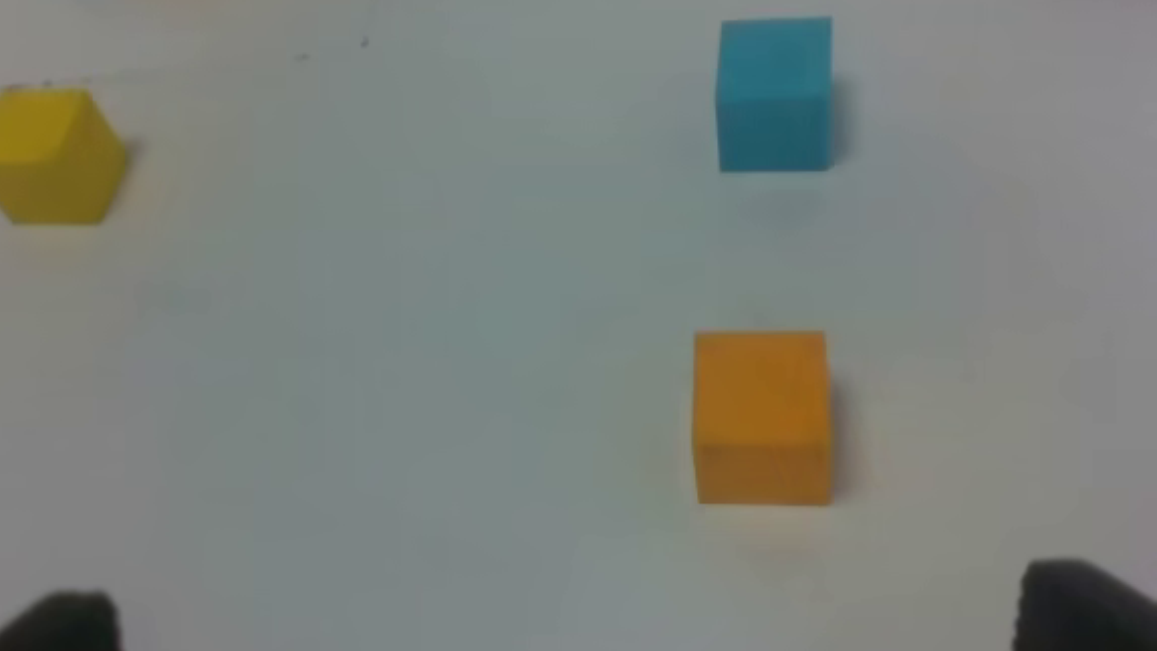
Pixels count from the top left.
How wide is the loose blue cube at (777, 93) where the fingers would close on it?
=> 0.040 meters
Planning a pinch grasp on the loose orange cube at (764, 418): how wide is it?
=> 0.039 meters
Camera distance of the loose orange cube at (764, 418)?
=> 0.359 meters
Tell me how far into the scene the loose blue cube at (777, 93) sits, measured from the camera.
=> 0.433 meters
